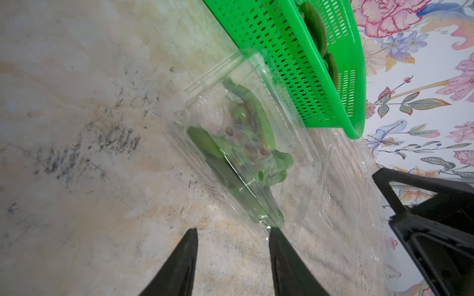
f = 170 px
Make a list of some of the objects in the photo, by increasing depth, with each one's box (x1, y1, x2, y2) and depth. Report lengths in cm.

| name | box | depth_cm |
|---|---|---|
| green plastic basket | [203, 0, 366, 139] | 18.6 |
| green pepper | [299, 2, 328, 57] | 27.4 |
| green pepper | [324, 54, 339, 89] | 31.2 |

